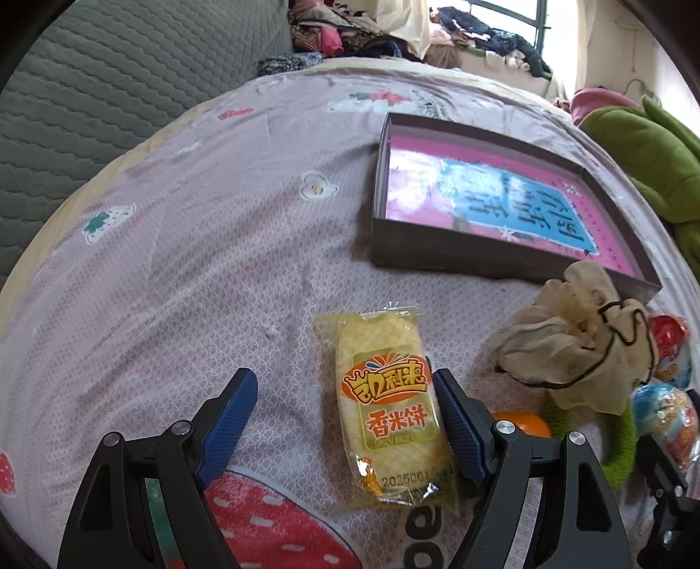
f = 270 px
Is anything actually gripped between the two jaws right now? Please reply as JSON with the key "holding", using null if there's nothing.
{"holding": null}
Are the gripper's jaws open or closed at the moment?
They're open
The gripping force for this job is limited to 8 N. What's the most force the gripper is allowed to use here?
8 N
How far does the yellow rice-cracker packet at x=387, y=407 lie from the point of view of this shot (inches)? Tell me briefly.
Roughly 3.8 inches.
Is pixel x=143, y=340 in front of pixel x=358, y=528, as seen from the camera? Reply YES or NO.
NO
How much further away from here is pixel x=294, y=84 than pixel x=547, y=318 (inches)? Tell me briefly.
Depth difference is 14.7 inches.
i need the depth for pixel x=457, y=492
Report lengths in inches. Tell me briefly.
Close to 3.0 inches.
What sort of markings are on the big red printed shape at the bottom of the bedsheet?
It has short white dashes scattered across the red.
